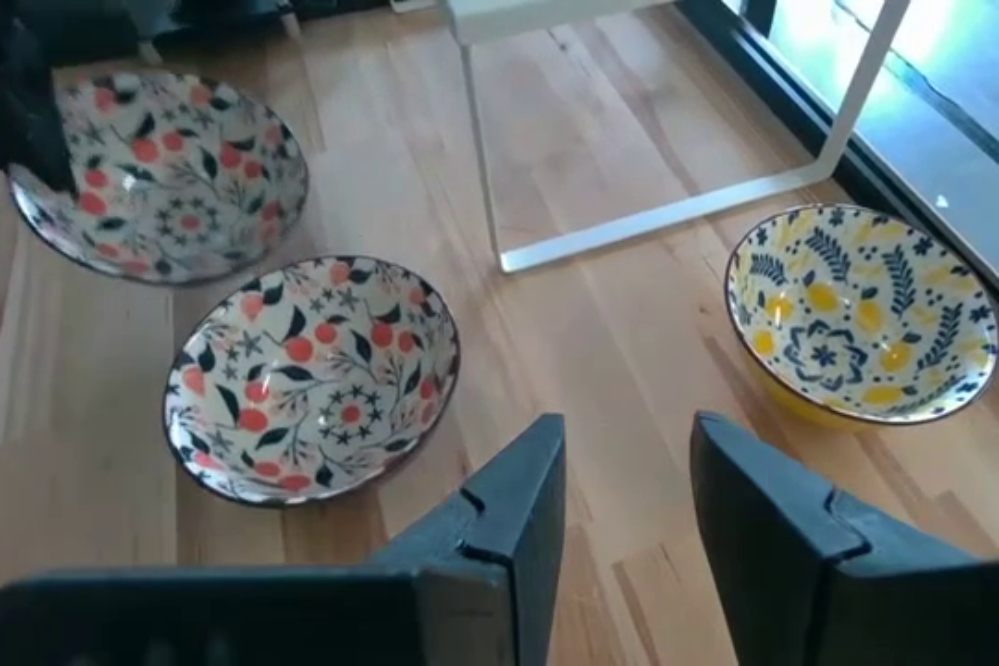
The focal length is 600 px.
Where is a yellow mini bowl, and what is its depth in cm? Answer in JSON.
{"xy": [859, 330], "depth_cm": 31.1}
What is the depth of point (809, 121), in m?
0.401
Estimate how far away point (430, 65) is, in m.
0.463
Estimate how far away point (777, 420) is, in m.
0.297
